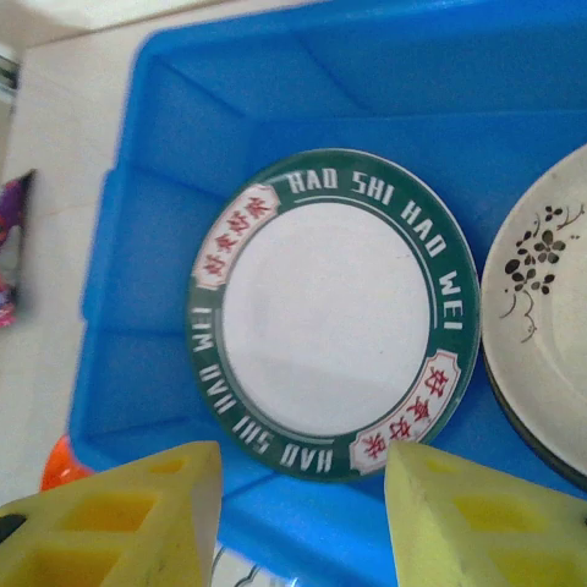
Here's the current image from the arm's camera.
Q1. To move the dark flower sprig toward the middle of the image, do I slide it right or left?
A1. Left

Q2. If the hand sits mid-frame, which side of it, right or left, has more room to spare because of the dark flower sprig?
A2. Left

